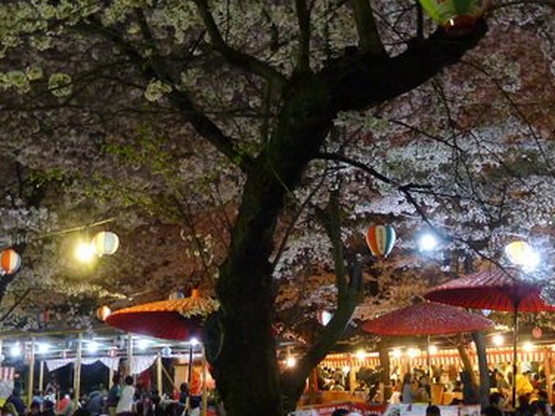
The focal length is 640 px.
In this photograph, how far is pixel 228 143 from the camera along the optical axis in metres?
7.38

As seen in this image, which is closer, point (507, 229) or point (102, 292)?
point (507, 229)

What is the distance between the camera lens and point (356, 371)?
34053 mm

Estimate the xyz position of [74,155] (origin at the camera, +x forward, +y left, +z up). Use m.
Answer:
(15.22, 4.67, 1.20)

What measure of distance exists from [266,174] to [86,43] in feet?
22.1

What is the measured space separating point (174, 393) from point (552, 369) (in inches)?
660

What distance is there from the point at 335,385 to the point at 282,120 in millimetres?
30353

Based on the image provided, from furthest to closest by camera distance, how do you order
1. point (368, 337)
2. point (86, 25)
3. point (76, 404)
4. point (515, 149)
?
1. point (368, 337)
2. point (76, 404)
3. point (515, 149)
4. point (86, 25)

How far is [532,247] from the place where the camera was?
14.6 metres

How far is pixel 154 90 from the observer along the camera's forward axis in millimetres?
8677

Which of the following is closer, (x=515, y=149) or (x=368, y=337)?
(x=515, y=149)

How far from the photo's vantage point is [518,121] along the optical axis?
13.6 metres

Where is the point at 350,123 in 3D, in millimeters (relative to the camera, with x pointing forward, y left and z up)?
(11397, -1304, 1502)

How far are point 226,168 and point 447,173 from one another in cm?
542

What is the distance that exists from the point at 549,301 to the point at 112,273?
1873 centimetres

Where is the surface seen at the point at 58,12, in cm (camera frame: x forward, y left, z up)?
(796, 262, 234)

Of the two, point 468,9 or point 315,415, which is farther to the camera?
point 315,415

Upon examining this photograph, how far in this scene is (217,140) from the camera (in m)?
7.56

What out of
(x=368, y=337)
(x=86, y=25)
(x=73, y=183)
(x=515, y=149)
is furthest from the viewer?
(x=368, y=337)

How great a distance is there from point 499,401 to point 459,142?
5.65 metres

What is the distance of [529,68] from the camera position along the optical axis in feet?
46.8

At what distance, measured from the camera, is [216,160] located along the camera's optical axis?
14.1 meters

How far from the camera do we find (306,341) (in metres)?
30.4
